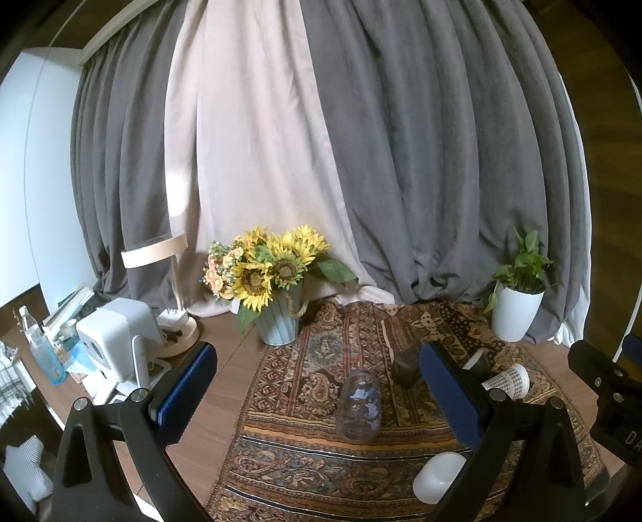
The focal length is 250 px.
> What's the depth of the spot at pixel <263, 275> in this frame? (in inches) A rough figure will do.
17
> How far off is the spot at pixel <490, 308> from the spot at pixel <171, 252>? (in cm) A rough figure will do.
75
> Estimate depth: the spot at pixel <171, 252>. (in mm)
488
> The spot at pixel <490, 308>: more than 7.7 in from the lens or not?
yep
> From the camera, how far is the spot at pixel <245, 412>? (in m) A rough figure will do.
0.39
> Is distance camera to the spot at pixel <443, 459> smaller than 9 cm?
nope
